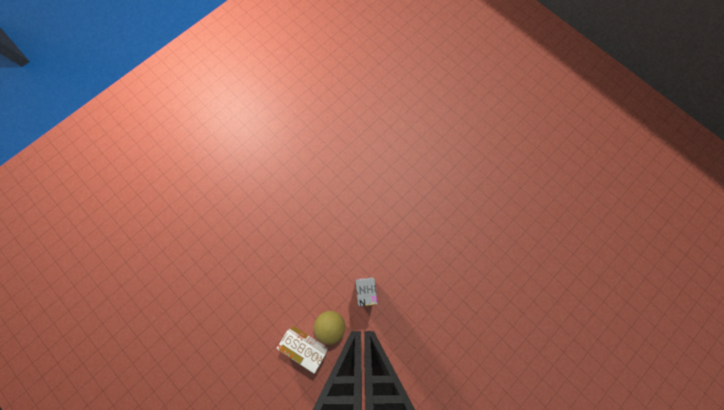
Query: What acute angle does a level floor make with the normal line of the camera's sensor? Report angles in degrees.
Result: 77 deg
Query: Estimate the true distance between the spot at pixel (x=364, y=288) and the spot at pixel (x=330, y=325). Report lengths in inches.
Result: 3 inches
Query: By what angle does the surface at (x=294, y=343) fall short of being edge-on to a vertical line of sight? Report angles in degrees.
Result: 90 deg
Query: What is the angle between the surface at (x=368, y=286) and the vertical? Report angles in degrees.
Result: 90 deg
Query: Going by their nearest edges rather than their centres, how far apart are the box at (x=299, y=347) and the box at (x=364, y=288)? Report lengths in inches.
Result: 3 inches
